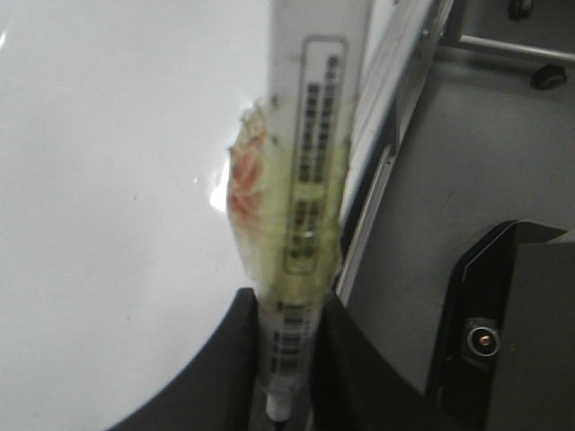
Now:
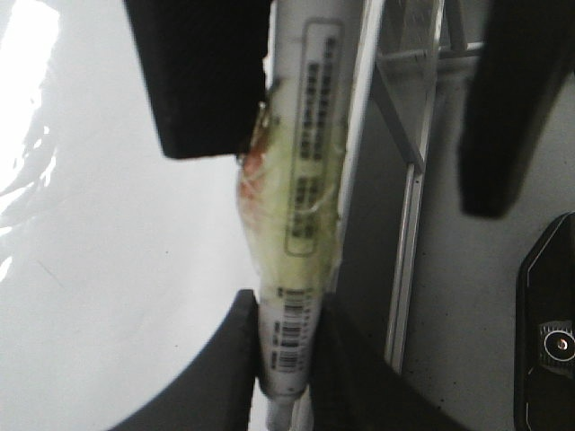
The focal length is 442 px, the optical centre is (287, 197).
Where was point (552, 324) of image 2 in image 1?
[479, 320]
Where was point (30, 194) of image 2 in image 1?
out of view
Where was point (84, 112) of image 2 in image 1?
out of view
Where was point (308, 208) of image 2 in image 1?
moved
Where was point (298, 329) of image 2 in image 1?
moved
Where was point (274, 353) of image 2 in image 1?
moved
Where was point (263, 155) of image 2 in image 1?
moved
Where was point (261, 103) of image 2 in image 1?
moved
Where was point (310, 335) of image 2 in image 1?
on the gripper
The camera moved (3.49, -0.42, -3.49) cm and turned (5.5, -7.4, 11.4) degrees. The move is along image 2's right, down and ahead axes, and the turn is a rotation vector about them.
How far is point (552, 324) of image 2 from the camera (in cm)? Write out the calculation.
Match in image 1: (479, 320)
Lens distortion: small
Without the rotation = (479, 320) rotated by (-5.5, 7.4, -11.4) degrees = (586, 327)
Parallax in x = 586 - 552 = 34 px
Pixels from centre = 586 - 287 = 299 px
Depth = (focal length * move right - pixels from centre * move ahead) / parallax = (442 * 3.49 - 299 * (-3.49)) / 34 = (1542.58 - (-1043.51)) / 34 = 2586.09 / 34 = 76.1 cm
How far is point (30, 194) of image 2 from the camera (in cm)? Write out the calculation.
Match in image 1: out of view, so can't triangulate
Depth by eye: about 21.6 cm
